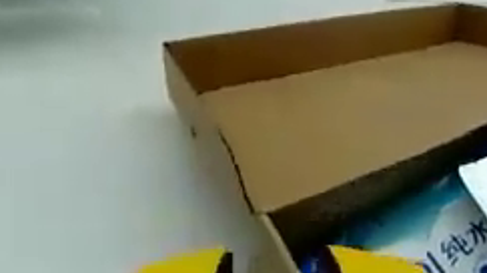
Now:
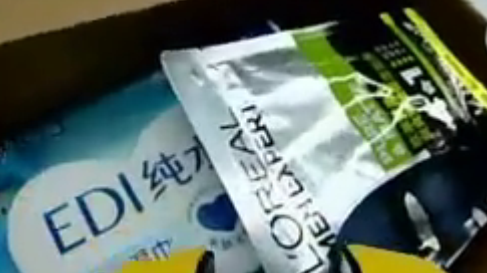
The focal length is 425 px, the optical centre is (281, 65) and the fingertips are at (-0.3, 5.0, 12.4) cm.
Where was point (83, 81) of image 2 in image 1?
[395, 189]
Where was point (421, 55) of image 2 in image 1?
out of view
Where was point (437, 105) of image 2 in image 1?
out of view
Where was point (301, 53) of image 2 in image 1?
out of view
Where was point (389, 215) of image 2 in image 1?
out of view
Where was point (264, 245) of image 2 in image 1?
out of view
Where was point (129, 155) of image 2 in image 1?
[429, 238]
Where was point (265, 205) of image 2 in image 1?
out of view
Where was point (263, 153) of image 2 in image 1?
out of view
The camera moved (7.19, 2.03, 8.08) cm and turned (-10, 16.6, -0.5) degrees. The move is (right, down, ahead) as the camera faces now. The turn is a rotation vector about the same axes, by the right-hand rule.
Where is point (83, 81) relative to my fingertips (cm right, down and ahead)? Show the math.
Same point in image 1: (395, 189)
Lens distortion: too large to triangulate
Estimated depth ≈ 15.0 cm
Right of the camera ≈ -7.6 cm
Down from the camera ≈ 0.6 cm
Offset = (right, down, depth) - fingertips = (-7.6, 0.6, 15.0) - (-0.3, 5.0, 12.4) = (-7.3, -4.4, 2.6) cm
Between the fingers? no
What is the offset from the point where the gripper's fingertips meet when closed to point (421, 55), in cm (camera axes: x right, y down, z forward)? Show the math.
Same point in image 1: out of view, so can't triangulate
Estimated depth ≈ 21.4 cm
Right of the camera ≈ 7.3 cm
Down from the camera ≈ -0.5 cm
Offset = (right, down, depth) - fingertips = (7.3, -0.5, 21.4) - (-0.3, 5.0, 12.4) = (7.6, -5.5, 9.0) cm
Between the fingers? no
